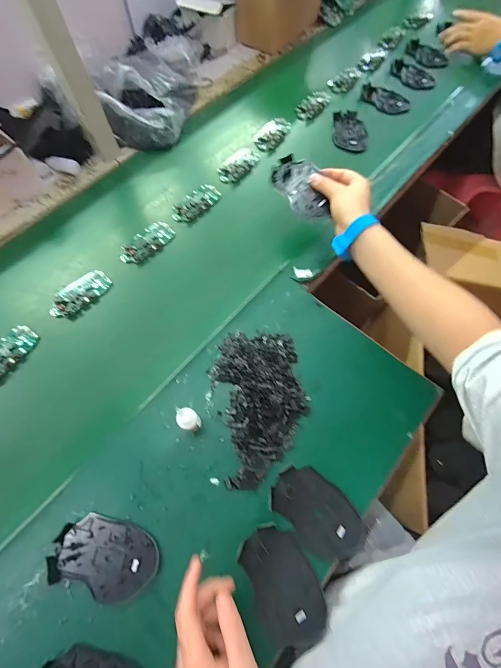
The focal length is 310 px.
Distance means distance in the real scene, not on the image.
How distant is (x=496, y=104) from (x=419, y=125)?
589 millimetres

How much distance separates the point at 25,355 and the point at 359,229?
515mm

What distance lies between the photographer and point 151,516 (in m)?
0.368

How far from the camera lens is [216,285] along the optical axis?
20.19 inches

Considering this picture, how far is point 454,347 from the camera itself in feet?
1.228

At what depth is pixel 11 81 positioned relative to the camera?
62.4 centimetres

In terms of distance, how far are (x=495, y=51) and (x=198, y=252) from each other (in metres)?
0.876

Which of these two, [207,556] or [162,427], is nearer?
[207,556]

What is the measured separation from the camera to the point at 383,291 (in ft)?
1.370

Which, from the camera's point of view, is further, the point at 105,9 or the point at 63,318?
the point at 105,9

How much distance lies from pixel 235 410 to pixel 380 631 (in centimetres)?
24.7

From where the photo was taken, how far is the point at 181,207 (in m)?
0.554

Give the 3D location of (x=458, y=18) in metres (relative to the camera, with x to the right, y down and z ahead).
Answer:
(0.520, -0.789, 0.763)

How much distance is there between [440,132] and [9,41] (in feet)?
2.883

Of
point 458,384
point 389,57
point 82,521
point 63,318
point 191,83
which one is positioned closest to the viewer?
point 458,384

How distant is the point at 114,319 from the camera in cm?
48.6

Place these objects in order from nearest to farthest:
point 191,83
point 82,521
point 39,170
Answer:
point 82,521 < point 39,170 < point 191,83

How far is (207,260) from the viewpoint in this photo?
527 millimetres

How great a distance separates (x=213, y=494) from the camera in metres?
0.375

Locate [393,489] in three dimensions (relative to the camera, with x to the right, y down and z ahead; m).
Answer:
(0.254, 0.278, 0.545)

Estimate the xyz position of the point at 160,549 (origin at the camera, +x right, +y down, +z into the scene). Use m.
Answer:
(-0.104, 0.249, 0.352)

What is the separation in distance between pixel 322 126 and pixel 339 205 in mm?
339

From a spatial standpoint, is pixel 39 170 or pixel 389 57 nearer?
pixel 39 170
